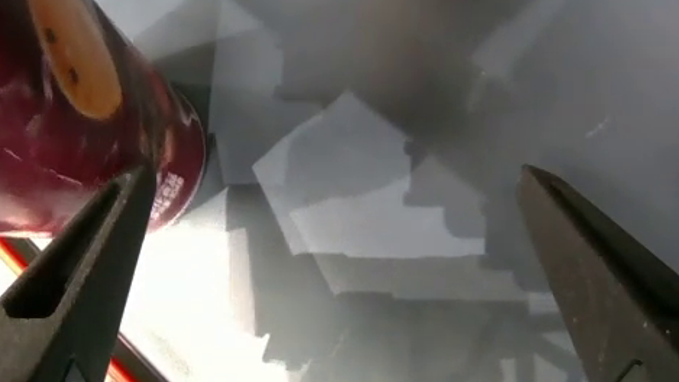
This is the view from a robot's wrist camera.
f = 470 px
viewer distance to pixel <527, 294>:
18.2 cm
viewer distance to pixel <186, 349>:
17.7 cm
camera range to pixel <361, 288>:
18.2 cm
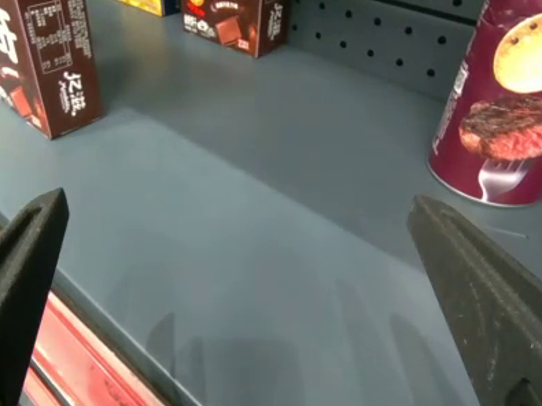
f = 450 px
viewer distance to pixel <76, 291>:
21.2 cm
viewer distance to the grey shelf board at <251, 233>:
25.5 cm
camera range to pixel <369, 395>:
19.3 cm
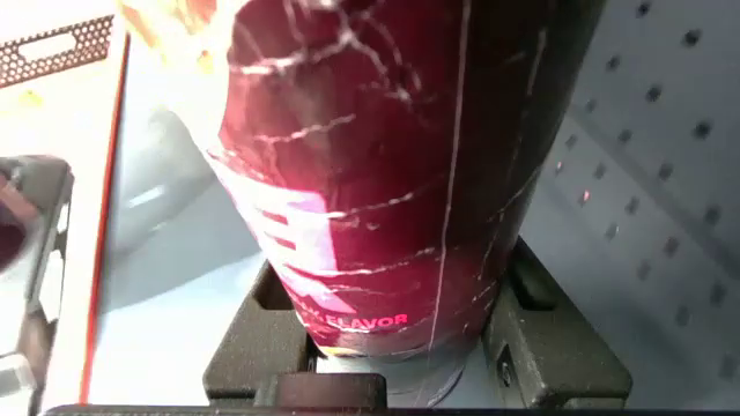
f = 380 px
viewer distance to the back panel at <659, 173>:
16.8 cm
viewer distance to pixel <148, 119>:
31.9 cm
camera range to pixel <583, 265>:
22.1 cm
